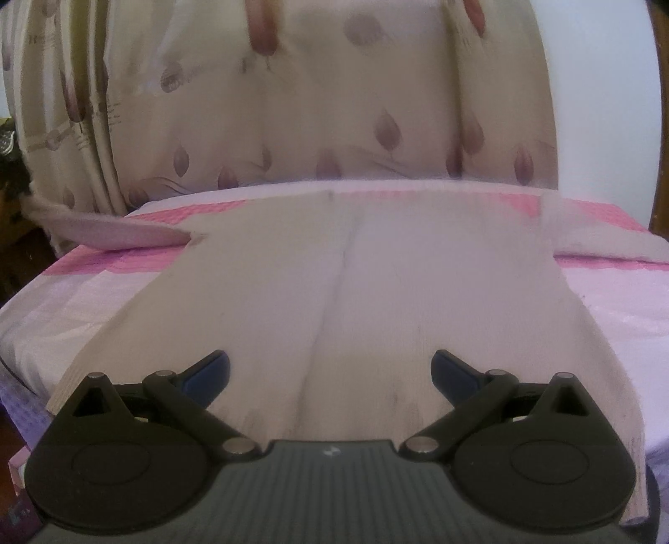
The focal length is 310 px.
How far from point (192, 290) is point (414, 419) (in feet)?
0.77

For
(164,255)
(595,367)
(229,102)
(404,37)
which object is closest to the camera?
(595,367)

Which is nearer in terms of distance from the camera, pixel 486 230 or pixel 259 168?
pixel 486 230

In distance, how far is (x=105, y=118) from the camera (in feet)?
1.82

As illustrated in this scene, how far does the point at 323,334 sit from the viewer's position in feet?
0.70

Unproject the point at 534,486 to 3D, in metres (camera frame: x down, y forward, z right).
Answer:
(0.036, 0.038, 0.036)

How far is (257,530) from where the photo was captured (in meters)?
0.04

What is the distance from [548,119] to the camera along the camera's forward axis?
0.49 m

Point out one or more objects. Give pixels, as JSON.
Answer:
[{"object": "pink-and-white checked bed", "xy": [627, 318]}]

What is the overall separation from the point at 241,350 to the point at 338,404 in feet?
0.27

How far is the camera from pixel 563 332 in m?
0.19

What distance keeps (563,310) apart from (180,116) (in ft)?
2.65

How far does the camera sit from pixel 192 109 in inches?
23.71

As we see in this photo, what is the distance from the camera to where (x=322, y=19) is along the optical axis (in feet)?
1.53

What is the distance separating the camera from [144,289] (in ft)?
0.96

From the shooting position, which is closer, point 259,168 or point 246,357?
point 246,357

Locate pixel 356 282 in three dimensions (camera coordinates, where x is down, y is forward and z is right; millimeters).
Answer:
(0, 267, 20)

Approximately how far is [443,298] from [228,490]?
22.3cm
